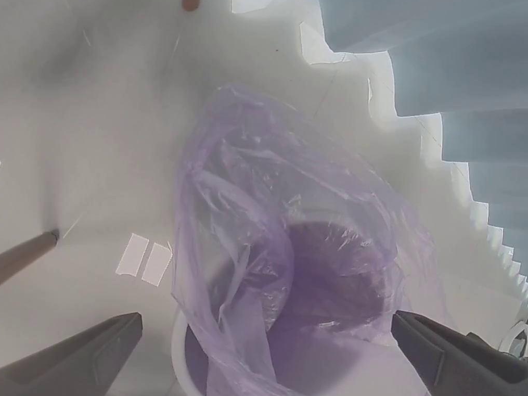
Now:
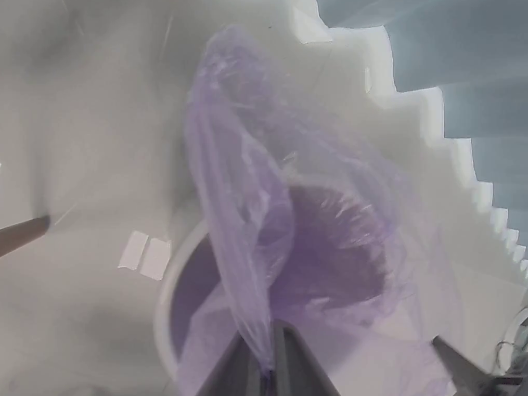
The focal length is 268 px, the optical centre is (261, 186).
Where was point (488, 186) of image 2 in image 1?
[485, 205]
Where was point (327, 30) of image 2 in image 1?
[333, 54]
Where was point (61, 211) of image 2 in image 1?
[69, 224]
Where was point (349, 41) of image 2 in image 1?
[353, 65]
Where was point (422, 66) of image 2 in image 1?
[425, 93]
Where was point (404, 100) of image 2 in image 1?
[406, 122]
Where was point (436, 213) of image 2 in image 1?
[433, 231]
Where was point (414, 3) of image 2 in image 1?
[419, 31]
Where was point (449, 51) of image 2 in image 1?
[451, 79]
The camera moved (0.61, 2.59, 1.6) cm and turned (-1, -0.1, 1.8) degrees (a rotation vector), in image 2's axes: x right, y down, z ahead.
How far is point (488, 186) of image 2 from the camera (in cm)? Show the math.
In image 1: (485, 205)
Lens distortion: too large to triangulate
Estimated depth ≈ 73.1 cm
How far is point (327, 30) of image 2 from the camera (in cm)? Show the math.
In image 1: (333, 54)
Lens distortion: too large to triangulate
Estimated depth ≈ 47.8 cm
